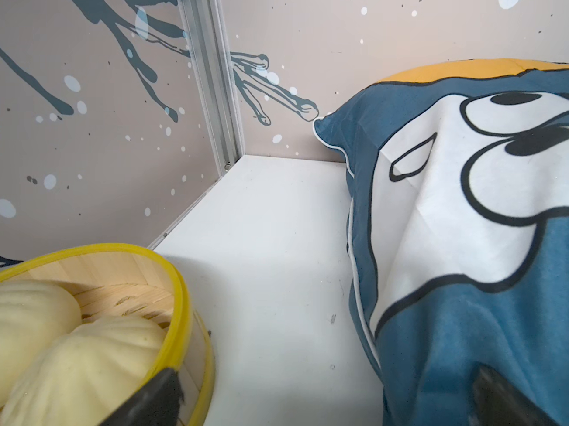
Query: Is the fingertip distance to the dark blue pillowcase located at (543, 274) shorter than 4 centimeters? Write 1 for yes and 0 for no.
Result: 0
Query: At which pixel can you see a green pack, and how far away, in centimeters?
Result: No green pack in view.
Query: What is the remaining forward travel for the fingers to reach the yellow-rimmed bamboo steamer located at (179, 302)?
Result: About 7.5 centimeters.
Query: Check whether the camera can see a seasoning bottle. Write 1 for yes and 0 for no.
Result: 0
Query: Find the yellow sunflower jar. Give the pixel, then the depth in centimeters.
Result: Not in view.
